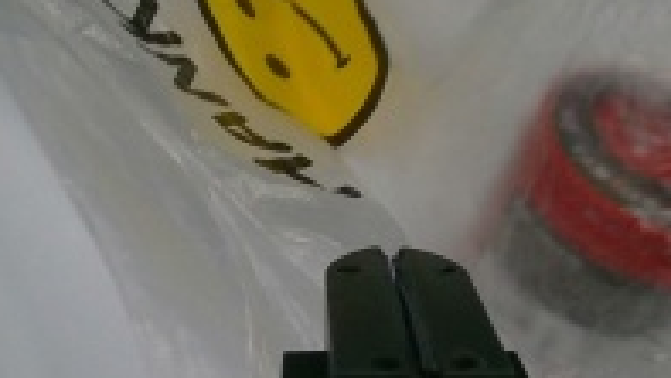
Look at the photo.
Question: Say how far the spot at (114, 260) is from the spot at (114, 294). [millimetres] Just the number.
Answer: 11

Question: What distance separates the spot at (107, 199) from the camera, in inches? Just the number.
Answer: 9.0

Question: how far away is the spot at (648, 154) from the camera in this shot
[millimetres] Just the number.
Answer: 186

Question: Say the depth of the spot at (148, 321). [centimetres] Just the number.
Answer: 20.5

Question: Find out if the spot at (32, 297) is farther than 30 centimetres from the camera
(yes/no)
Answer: No

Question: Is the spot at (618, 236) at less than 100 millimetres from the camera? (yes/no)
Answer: No

